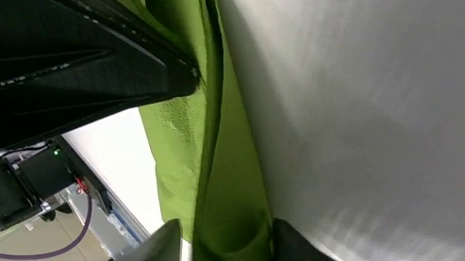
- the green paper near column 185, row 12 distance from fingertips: 0.08 meters
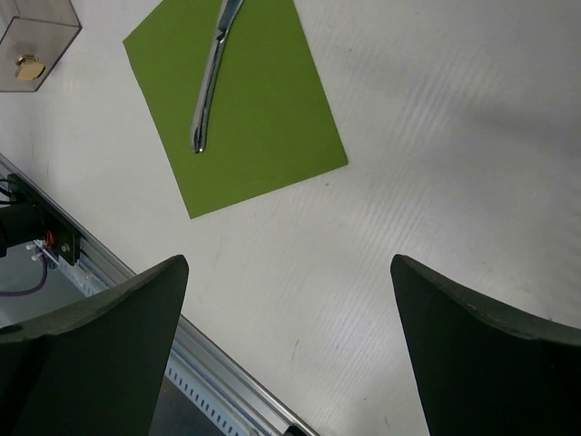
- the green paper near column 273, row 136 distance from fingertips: 0.18 meters
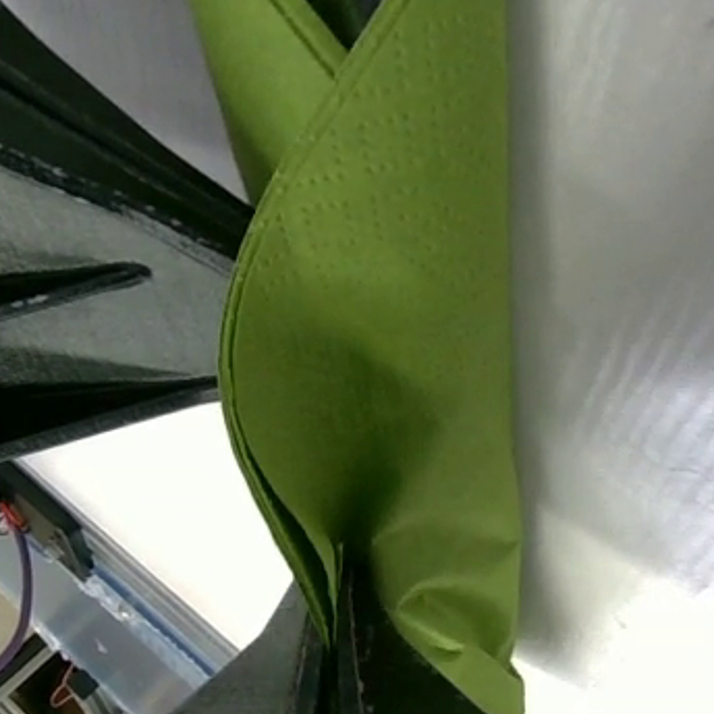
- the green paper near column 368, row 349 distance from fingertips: 0.05 meters
